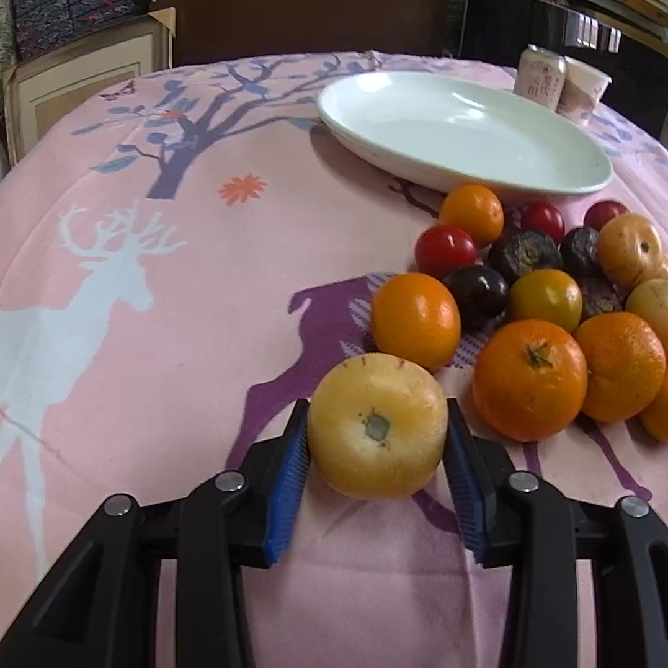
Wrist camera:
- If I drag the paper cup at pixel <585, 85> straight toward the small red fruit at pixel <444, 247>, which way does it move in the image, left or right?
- left
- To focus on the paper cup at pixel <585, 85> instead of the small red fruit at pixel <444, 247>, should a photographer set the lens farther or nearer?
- farther
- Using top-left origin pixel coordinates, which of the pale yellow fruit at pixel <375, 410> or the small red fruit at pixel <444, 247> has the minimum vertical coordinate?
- the small red fruit
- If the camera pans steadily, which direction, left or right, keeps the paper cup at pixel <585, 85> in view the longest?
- right
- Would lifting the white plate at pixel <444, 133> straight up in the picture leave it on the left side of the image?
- no
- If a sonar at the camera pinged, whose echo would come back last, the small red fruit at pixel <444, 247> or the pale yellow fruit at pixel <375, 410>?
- the small red fruit
